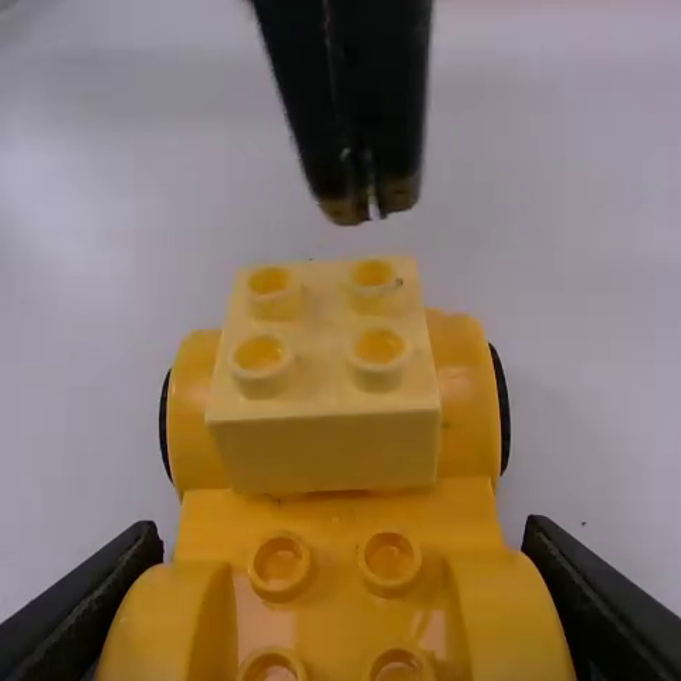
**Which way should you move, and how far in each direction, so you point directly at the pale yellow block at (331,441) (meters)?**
0.002 m left; 0.025 m up

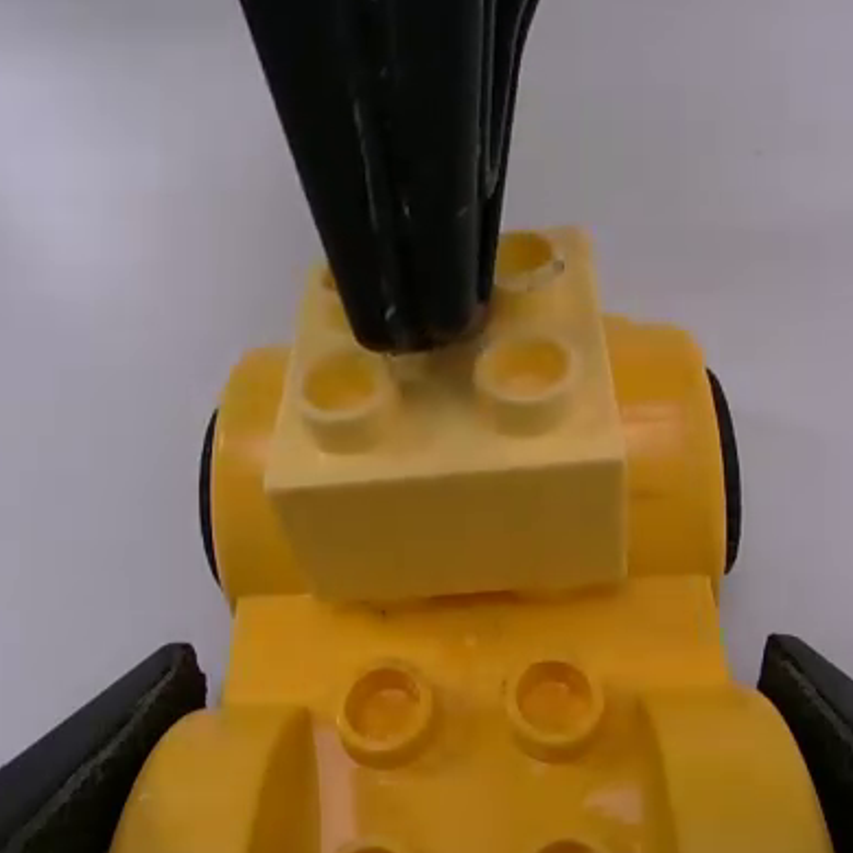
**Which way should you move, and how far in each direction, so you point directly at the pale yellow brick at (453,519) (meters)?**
0.003 m left; 0.025 m up

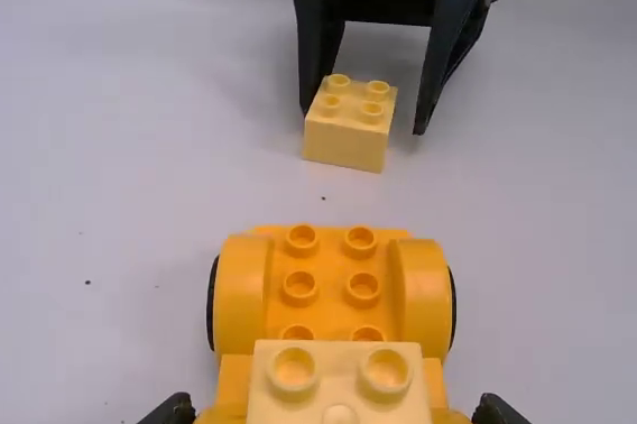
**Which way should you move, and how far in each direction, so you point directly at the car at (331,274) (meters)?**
0.001 m right; 0.018 m up

